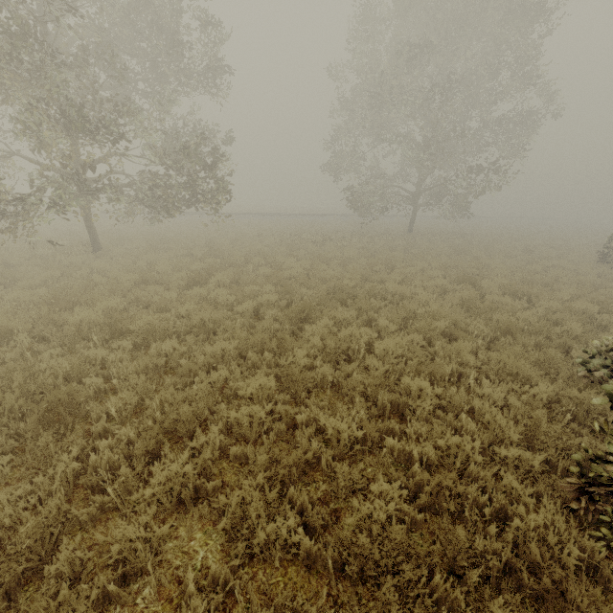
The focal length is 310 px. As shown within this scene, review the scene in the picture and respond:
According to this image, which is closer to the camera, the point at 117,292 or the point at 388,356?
the point at 388,356

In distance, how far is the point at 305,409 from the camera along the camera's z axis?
4.97 metres

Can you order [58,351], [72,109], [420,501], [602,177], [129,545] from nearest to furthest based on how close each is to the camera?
[129,545], [420,501], [58,351], [72,109], [602,177]

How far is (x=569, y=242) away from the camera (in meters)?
25.5

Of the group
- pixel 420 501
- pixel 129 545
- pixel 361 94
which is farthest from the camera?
pixel 361 94

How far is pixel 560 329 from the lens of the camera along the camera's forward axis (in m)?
8.41

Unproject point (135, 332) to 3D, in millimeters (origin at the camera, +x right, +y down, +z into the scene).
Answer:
(-3964, 611, 7105)

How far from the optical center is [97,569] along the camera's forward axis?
2.81m

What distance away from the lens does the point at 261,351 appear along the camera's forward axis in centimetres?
662

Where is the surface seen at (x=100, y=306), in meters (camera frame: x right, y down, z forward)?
(-5.27, -0.01, 7.83)

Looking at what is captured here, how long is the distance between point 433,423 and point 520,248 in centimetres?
2209

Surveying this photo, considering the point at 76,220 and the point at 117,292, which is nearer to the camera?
the point at 117,292

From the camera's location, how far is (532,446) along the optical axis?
4.39 metres

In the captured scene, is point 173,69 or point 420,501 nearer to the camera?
point 420,501

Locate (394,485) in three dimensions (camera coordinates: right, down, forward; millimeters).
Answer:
(991, 2020, 3467)

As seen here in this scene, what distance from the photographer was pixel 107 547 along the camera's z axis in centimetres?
316

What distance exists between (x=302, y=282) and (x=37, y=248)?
1255 centimetres

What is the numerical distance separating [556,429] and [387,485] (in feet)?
8.78

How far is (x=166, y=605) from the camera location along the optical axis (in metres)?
2.74

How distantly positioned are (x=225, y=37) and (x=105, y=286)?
12.9 m

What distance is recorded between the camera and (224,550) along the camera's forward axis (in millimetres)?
3180

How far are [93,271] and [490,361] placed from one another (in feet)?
46.3

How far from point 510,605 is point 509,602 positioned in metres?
0.02
